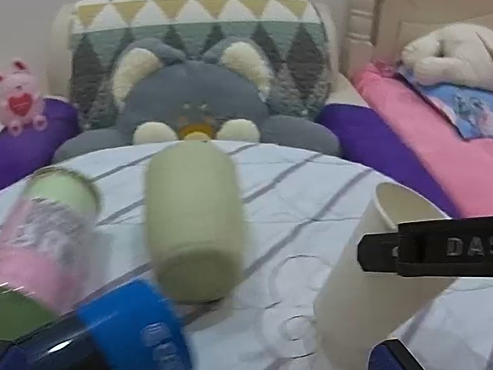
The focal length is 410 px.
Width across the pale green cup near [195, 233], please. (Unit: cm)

I'd estimate 7.0 cm.

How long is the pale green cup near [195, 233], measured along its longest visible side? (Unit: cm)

Roughly 12.2 cm at its longest.

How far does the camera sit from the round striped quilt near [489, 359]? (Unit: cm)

Depth: 22.2 cm.

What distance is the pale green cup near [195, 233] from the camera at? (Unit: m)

Depth: 0.251 m.

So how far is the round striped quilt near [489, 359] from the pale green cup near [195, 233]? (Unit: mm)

My estimate is 224 mm.

